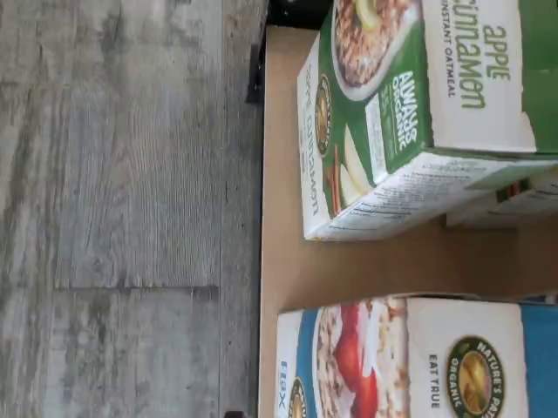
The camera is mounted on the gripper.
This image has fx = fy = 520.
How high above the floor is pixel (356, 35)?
about 22.7 cm
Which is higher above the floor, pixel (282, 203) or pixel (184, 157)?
pixel (282, 203)
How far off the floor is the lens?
about 45.1 cm
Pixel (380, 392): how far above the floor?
about 26.3 cm
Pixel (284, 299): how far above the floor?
about 7.8 cm
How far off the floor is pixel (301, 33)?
about 8.0 cm
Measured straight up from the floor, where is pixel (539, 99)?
about 27.8 cm
